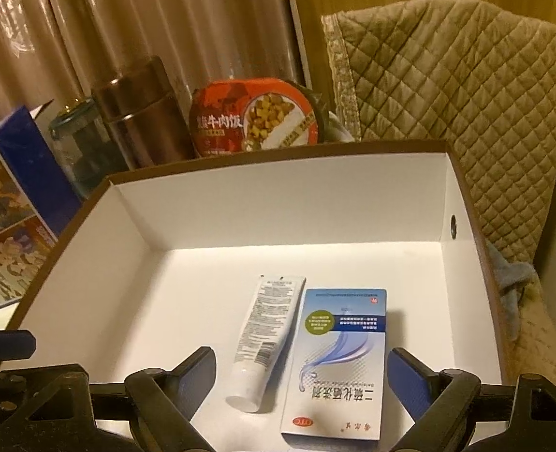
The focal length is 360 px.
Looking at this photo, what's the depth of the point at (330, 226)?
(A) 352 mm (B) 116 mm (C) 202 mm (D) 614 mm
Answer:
(A) 352 mm
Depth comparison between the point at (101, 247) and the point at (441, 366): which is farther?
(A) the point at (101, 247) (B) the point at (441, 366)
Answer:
(A) the point at (101, 247)
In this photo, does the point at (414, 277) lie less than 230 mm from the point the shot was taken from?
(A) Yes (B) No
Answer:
(B) No
